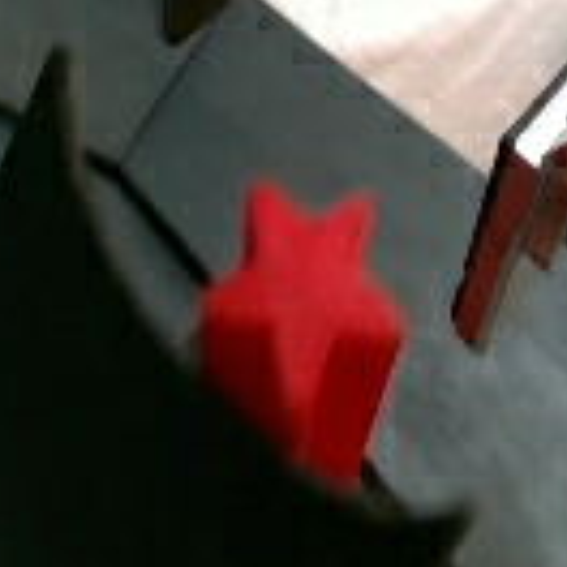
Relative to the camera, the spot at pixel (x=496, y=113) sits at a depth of 0.56 m.
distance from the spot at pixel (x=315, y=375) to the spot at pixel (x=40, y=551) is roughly 0.07 m
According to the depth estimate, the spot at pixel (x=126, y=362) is 0.13 m from the camera.
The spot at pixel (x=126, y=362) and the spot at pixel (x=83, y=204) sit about 0.03 m from each other.
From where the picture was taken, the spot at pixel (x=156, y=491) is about 0.12 m away.
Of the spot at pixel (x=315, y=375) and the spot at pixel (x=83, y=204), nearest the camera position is the spot at pixel (x=315, y=375).
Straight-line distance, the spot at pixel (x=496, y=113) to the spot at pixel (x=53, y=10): 0.36 m.
